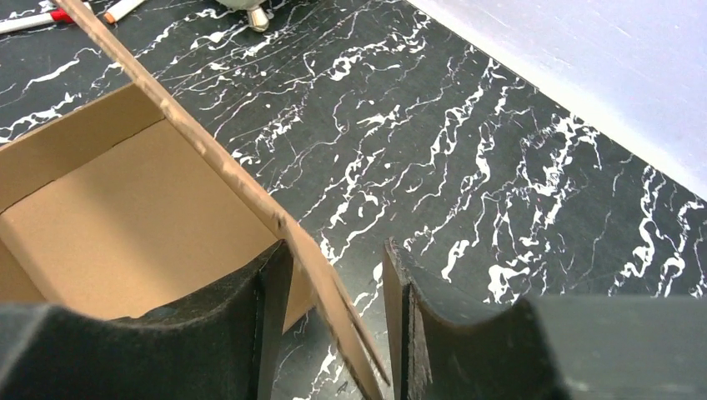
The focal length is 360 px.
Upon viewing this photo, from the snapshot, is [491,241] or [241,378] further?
[491,241]

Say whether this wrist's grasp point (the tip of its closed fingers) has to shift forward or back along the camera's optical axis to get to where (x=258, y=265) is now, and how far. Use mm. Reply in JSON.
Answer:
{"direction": "back", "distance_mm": 39}

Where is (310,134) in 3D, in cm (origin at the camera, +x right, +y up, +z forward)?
(-5.0, 7.9, 41.5)

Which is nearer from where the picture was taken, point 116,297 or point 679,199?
point 116,297

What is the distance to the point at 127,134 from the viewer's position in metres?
0.366

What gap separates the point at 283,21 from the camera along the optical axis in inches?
18.84

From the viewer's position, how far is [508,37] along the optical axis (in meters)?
0.513

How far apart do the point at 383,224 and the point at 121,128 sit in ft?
0.923

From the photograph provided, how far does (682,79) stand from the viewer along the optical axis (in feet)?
1.403

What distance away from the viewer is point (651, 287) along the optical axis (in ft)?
1.360

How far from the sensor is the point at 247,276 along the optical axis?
10.0cm

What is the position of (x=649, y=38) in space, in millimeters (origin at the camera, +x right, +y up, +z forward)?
(347, 194, 419)

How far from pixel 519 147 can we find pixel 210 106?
1.254 feet

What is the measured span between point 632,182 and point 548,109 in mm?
146

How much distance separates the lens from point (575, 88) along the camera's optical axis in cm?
50.4

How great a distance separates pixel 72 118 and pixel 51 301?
15.8cm

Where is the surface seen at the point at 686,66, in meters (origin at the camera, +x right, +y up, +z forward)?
(0.387, 0.160, 0.417)

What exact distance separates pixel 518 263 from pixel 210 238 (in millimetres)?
325

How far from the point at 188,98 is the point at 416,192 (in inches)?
10.93

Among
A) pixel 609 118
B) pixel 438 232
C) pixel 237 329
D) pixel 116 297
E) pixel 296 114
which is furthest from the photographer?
pixel 609 118

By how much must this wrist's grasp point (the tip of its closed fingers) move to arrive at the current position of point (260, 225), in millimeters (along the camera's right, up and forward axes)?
(-85, -4, 209)

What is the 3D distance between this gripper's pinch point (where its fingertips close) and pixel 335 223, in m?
0.228

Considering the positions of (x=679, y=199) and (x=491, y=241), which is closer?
(x=491, y=241)

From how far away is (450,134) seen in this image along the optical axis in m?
0.453

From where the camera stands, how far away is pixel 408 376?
0.289ft

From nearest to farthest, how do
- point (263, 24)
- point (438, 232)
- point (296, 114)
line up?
point (438, 232) → point (296, 114) → point (263, 24)

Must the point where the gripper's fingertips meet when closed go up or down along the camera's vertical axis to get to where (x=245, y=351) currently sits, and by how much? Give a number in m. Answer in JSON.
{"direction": "down", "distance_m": 0.017}
